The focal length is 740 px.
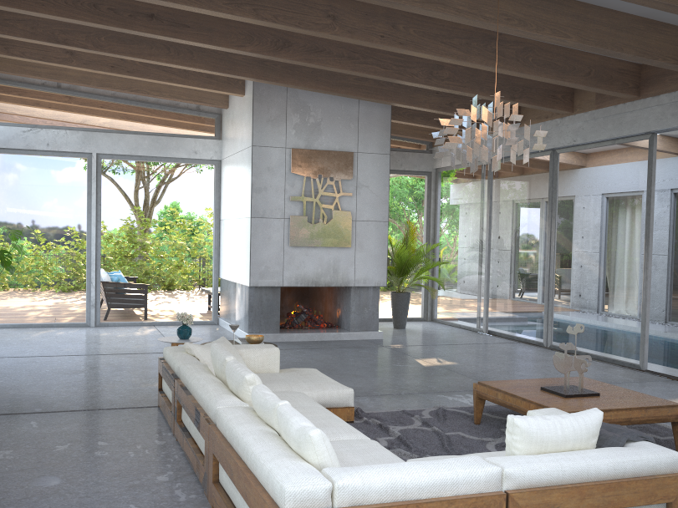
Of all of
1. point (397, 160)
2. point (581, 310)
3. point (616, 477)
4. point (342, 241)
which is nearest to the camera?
point (616, 477)

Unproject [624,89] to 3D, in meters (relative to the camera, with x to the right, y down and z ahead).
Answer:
(3.23, -1.85, 8.51)

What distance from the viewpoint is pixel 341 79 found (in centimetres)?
982

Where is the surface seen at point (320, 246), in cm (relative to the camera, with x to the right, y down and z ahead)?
(-26, -11, 1039)

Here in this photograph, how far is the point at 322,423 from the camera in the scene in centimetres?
453

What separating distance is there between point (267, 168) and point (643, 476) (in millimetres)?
7507

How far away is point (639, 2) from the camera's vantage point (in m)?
5.76

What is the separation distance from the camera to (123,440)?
16.8ft

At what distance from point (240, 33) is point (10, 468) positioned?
17.5 feet

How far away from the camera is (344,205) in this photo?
34.6ft

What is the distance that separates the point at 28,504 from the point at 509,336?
8.47m

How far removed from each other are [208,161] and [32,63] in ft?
9.68

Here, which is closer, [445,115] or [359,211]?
[359,211]

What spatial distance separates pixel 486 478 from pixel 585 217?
7.23 m

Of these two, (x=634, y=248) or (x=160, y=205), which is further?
(x=160, y=205)

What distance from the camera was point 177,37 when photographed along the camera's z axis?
791 cm

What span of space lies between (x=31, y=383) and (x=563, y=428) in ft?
17.7

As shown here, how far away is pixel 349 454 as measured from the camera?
3.89 metres

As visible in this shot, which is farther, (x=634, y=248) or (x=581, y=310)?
(x=581, y=310)

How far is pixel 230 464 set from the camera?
137 inches

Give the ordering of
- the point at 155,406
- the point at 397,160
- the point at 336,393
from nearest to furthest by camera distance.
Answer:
the point at 336,393 → the point at 155,406 → the point at 397,160

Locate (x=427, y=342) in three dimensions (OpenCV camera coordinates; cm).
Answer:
(125, 126, 1051)

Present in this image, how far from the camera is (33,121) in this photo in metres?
11.1
